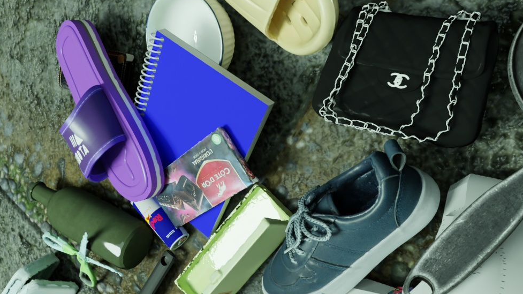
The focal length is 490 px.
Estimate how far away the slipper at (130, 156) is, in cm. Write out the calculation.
Edge pixels: (69, 20), (147, 198)
Real size parallel to the image plane: about 25.1 cm
Size in pixels = sqrt((147 - 69)^2 + (198 - 20)^2) = 194 px
Depth = focal length * real size / size in pixels = 490 * 25.1 / 194 = 63.4 cm
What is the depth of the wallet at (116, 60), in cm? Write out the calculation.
Edge pixels: (58, 71), (133, 67)
Real size parallel to the image plane: about 10.9 cm
Size in pixels = sqrt((133 - 58)^2 + (71 - 67)^2) = 75 px
Depth = focal length * real size / size in pixels = 490 * 10.9 / 75 = 71.2 cm
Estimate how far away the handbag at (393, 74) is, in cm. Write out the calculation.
Edge pixels: (328, 53), (489, 88)
Real size parallel to the image plane: about 15.5 cm
Size in pixels = sqrt((489 - 328)^2 + (88 - 53)^2) = 165 px
Depth = focal length * real size / size in pixels = 490 * 15.5 / 165 = 46.0 cm
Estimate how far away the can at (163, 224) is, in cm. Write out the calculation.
Edge pixels: (142, 200), (181, 245)
Real size parallel to the image plane: about 8.1 cm
Size in pixels = sqrt((181 - 142)^2 + (245 - 200)^2) = 60 px
Depth = focal length * real size / size in pixels = 490 * 8.1 / 60 = 66.2 cm
